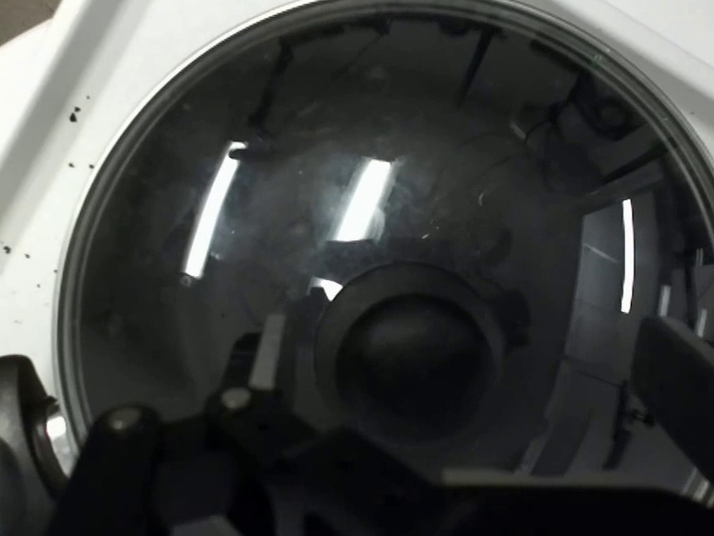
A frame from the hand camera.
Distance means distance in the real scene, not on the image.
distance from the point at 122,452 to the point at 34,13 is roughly 1.223 m
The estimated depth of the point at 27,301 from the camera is 0.351 m.
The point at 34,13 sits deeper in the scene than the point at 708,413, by 0.956 m.
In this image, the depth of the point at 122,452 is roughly 0.099 m.
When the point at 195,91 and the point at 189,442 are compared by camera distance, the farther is the point at 195,91.
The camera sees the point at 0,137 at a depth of 0.328 m.
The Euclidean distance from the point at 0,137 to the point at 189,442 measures 0.288 m.
